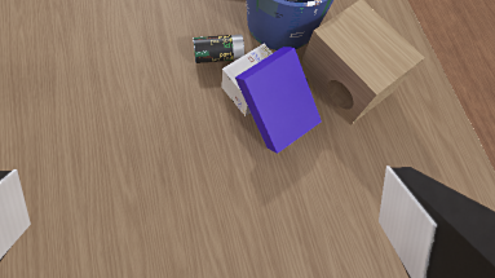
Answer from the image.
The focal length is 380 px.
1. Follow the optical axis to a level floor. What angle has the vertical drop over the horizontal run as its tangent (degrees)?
69
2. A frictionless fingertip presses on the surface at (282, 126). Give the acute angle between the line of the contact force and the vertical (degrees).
43
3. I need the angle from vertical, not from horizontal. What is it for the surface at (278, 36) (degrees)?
6
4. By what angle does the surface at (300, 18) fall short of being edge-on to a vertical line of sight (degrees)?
4
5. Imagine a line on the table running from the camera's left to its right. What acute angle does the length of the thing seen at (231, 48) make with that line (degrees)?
8
